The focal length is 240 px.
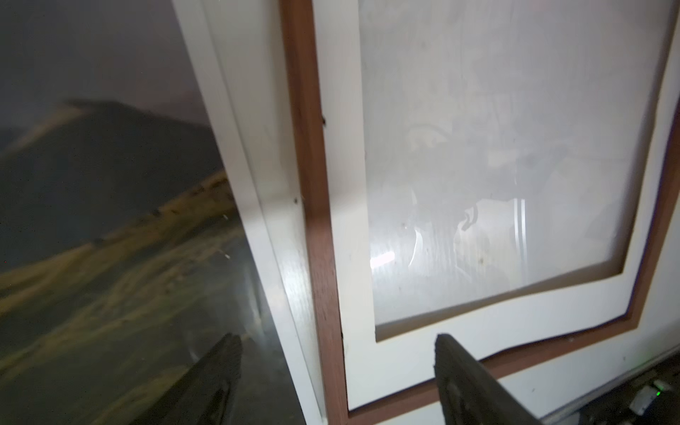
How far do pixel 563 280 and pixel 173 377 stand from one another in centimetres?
32.8

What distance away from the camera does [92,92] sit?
10.7 cm

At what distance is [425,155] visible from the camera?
6.18 inches

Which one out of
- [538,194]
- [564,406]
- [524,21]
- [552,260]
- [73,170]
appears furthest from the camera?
[564,406]

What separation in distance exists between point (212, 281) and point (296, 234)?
0.183 feet

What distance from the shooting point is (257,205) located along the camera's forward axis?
0.14 meters

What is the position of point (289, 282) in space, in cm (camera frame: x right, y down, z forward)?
(-3.2, 4.3, 15.4)

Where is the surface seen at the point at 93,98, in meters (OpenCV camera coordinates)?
(-0.112, -0.048, 0.108)

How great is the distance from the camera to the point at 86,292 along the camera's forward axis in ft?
0.41

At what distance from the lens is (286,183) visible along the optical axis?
139mm

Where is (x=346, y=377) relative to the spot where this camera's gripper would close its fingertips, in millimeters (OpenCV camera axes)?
(6, 68, 89)

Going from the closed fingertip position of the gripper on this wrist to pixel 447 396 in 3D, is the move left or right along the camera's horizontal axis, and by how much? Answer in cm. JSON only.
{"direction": "right", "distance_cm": 3.9}

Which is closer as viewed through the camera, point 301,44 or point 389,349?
point 301,44

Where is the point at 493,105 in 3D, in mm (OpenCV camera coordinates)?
(105, -68, 161)

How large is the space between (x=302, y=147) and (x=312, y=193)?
0.02m

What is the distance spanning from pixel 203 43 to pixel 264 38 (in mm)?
29

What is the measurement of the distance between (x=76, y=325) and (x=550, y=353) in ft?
1.24

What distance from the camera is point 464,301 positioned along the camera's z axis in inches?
7.81

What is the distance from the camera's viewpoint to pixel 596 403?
0.29 m

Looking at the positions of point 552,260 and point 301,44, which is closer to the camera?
point 301,44

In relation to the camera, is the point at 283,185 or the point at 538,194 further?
the point at 538,194

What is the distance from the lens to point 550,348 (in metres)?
0.23

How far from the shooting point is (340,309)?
169 millimetres

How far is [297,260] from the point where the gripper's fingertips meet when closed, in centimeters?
6.7

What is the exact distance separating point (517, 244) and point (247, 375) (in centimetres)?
22.9

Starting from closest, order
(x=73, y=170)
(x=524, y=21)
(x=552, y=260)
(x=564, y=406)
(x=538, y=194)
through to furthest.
1. (x=73, y=170)
2. (x=524, y=21)
3. (x=538, y=194)
4. (x=552, y=260)
5. (x=564, y=406)

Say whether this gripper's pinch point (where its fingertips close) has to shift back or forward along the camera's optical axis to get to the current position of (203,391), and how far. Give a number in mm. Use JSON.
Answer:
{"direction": "back", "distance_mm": 25}
